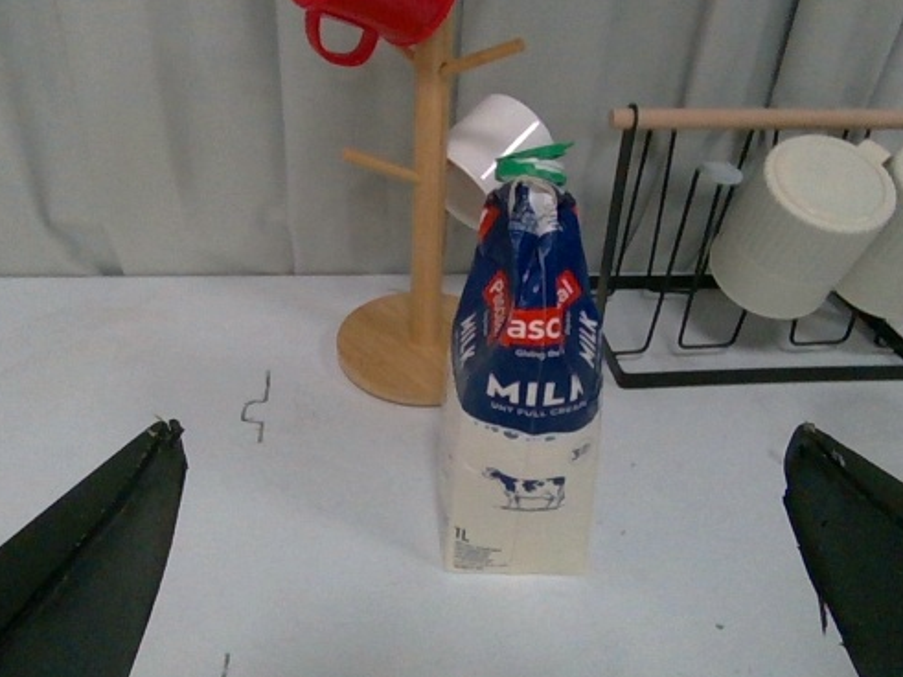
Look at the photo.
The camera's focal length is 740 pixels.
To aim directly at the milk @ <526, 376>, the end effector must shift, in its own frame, down.
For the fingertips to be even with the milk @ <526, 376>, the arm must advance 16.3 cm.
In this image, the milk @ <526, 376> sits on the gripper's right.
